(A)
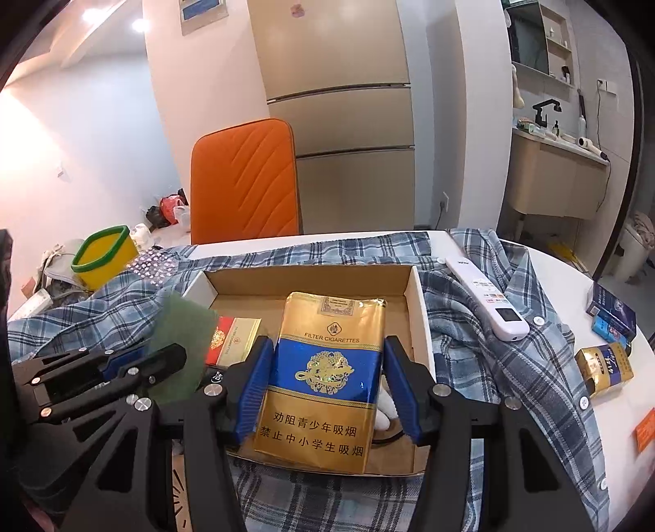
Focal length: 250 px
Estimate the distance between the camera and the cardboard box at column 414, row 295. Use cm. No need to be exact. 22
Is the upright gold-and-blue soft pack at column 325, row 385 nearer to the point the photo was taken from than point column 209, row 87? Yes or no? yes
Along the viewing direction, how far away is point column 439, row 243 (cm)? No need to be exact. 33
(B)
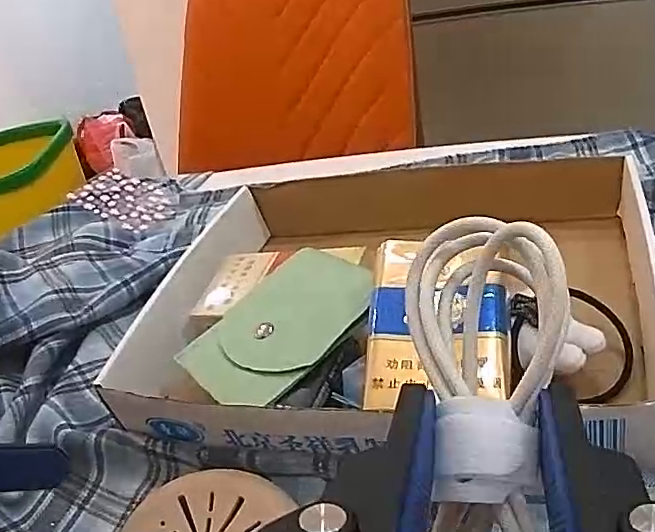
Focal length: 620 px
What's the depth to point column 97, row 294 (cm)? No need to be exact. 38
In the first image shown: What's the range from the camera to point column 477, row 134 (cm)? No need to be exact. 78
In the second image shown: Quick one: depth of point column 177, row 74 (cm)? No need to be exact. 179
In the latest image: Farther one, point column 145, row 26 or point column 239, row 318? point column 145, row 26
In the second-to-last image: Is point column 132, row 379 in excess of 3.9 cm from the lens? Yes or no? yes
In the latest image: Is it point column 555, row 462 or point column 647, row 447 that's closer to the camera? point column 555, row 462
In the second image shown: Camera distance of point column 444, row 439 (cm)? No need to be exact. 11
